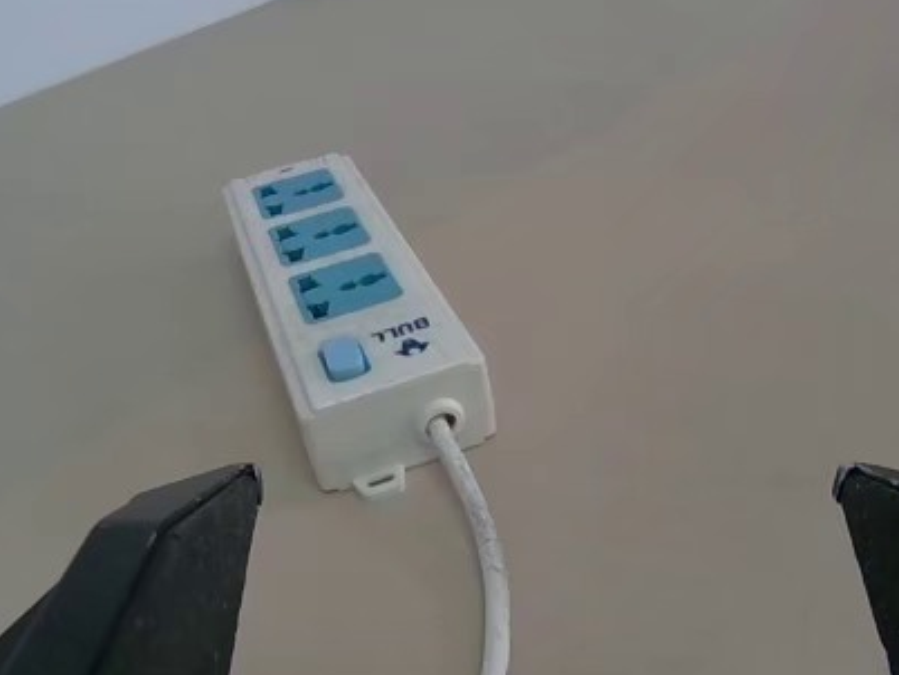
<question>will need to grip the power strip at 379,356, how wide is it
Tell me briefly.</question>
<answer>Around 5.4 centimeters, I'd say.</answer>
